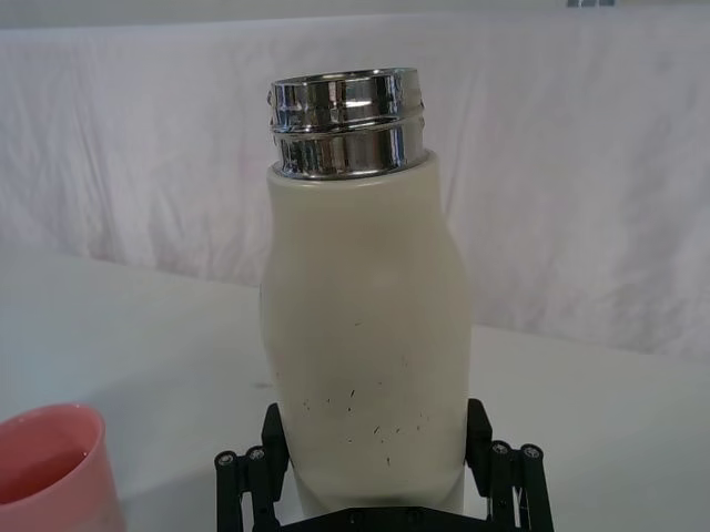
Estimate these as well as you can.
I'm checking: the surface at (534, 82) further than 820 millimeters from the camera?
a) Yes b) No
b
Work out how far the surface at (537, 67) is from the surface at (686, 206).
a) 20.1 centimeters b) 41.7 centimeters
a
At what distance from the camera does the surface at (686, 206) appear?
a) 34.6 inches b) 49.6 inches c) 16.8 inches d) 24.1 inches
c
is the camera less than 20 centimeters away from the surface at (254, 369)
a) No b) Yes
a
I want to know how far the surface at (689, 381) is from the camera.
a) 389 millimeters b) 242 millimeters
a
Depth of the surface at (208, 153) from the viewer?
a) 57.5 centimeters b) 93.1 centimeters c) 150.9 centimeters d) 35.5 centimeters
a
